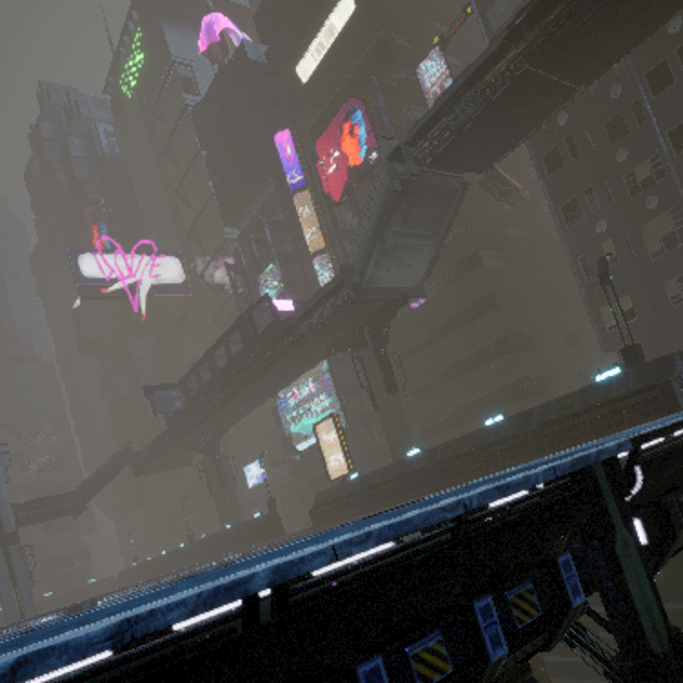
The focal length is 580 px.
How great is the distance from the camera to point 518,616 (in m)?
5.13

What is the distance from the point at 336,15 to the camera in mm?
46279

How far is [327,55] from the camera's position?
1881 inches

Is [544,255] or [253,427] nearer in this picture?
[544,255]

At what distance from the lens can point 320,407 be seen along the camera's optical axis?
2036 inches

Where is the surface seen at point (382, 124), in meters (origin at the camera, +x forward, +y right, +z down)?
(41.67, 2.98, -14.09)

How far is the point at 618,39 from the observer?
23.3 meters

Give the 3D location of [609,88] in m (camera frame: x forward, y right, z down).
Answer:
(31.03, 13.81, -12.64)

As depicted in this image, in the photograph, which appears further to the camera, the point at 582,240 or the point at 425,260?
the point at 425,260

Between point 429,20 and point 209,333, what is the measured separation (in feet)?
148

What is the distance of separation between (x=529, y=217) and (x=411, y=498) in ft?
90.3

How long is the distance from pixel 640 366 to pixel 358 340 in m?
18.9

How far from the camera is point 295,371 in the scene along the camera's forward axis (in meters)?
42.9

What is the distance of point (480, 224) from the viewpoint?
42161 mm

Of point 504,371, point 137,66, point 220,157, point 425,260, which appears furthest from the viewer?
point 137,66

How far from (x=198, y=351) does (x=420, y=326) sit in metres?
47.5

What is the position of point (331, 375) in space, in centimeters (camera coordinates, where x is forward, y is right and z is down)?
(5000, -68, 317)

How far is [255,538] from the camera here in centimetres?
4232

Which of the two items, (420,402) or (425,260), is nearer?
(425,260)

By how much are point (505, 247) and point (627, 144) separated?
11.2 meters

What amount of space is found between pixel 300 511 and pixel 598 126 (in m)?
48.5

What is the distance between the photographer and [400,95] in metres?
43.6

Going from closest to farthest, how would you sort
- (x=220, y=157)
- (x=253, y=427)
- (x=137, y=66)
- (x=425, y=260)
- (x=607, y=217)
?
(x=607, y=217), (x=425, y=260), (x=220, y=157), (x=253, y=427), (x=137, y=66)
